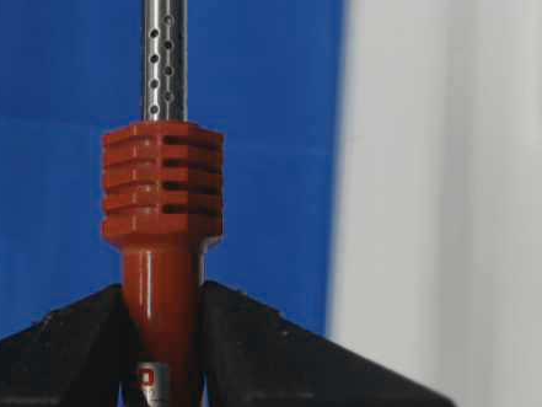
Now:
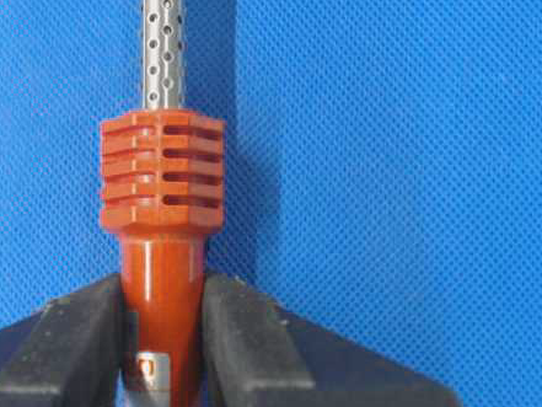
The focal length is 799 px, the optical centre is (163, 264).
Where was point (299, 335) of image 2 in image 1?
on the gripper
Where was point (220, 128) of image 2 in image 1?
moved
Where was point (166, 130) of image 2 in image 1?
moved
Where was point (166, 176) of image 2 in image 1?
moved
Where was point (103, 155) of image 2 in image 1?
moved
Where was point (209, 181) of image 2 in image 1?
moved
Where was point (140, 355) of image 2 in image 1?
moved
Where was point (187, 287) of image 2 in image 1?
moved
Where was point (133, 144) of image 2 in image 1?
moved
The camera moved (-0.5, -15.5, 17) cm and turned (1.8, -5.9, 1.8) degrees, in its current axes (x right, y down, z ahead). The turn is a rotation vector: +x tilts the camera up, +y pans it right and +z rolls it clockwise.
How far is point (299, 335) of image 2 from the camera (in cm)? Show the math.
Match in image 1: it moves with the camera, so can't triangulate
Depth ≈ 10.9 cm
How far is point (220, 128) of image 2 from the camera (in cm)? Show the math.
Match in image 1: it moved, so can't triangulate
Depth ≈ 15.7 cm
